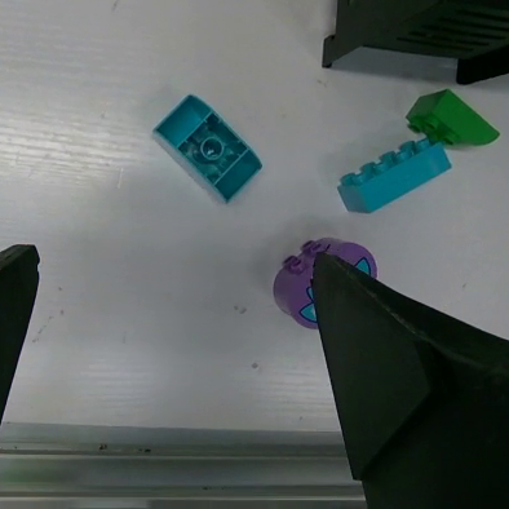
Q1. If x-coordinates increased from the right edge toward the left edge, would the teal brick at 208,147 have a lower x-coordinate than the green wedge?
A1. No

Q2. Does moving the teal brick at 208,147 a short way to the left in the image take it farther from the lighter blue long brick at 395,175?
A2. Yes

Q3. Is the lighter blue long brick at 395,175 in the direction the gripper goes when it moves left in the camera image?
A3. No

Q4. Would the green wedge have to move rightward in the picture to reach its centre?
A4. No

